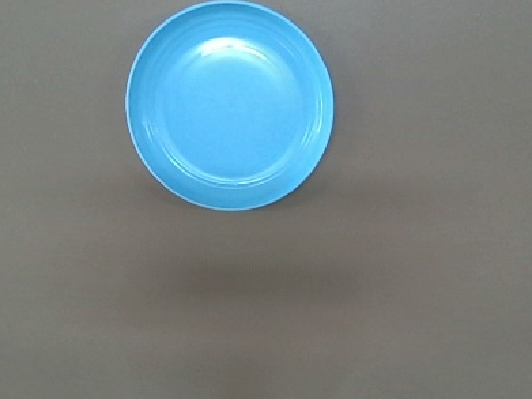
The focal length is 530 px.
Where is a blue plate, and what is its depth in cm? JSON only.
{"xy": [230, 101], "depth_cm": 51.5}
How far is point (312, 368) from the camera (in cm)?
60.1
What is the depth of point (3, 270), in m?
0.578
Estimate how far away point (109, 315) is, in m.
0.589
